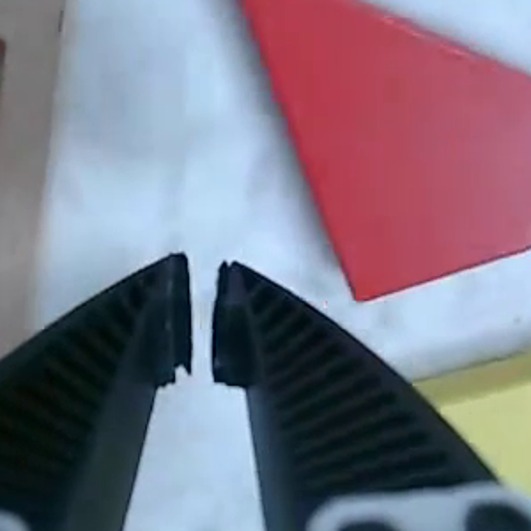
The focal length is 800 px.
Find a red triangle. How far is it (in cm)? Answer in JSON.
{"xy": [448, 163], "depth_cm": 13.3}
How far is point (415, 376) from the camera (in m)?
0.16
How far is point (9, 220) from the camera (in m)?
0.14
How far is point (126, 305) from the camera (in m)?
0.12
